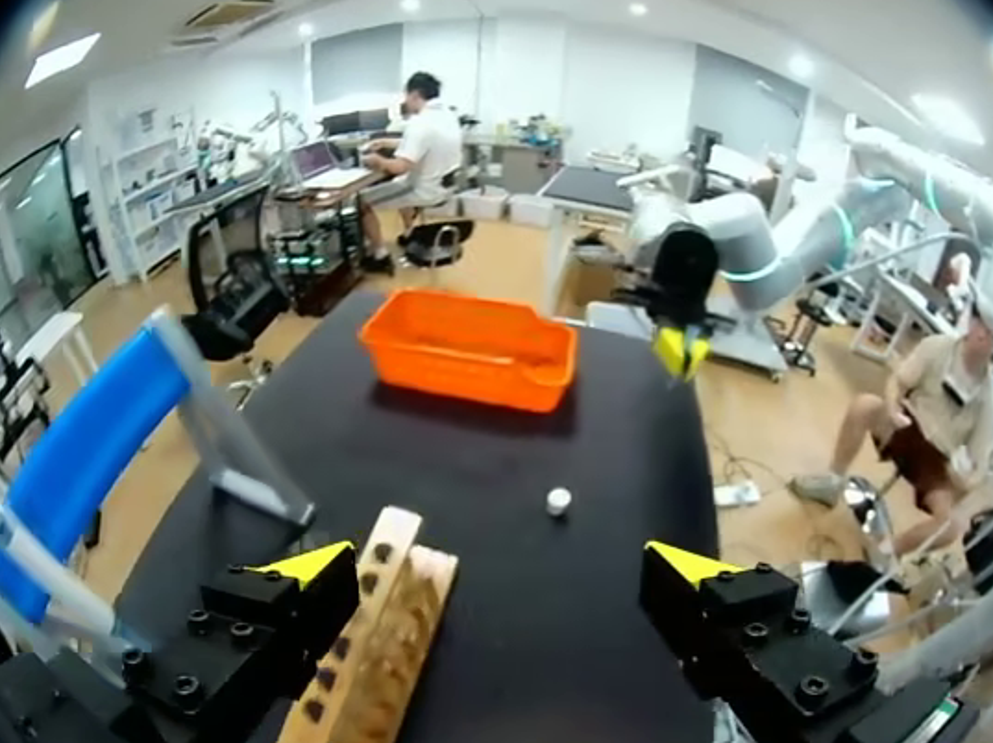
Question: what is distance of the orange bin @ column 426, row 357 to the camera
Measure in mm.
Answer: 509 millimeters

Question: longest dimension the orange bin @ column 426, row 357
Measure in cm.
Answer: 32.4 centimeters

